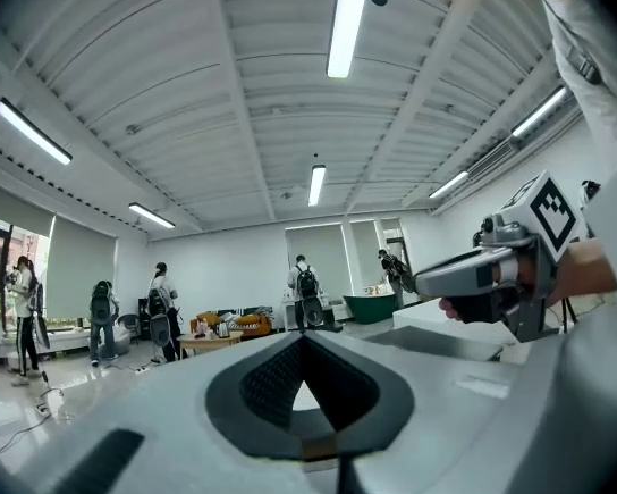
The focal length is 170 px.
From this vantage point, how far off is pixel (298, 107)? Tell me briefly.
=> The camera depth at pixel (298, 107) is 1.65 m.
At what distance from the camera does pixel (245, 202) appear? Answer in a sentence.
=> As far as I can tell, pixel (245, 202) is 3.54 m from the camera.
How far does pixel (252, 190) lie from the point of view of this shot? Answer in a sentence.
=> Relative to the camera, pixel (252, 190) sits at a depth of 3.13 m.
Which is closer to where the photo was taken from, pixel (138, 277) or pixel (177, 114)? Answer in a sentence.
=> Between pixel (177, 114) and pixel (138, 277), the nearer to the camera turns out to be pixel (177, 114).
How far is pixel (388, 106) from where the picture was taken? Answer in a sentence.
=> The estimated depth of pixel (388, 106) from the camera is 1.71 m.
How much distance separates the camera from pixel (224, 320)? Tell me briefly.
=> The range from the camera to pixel (224, 320) is 3.38 m.
Could you tell me how far apart pixel (177, 114) and pixel (252, 190) really are? Answer in a sentence.
=> Measured in 3D, the distance from pixel (177, 114) to pixel (252, 190) is 1.90 m.
From pixel (245, 202), how far is pixel (138, 277)? Answer in a sentence.
=> In the real scene, pixel (245, 202) and pixel (138, 277) are separated by 3.64 m, point to point.
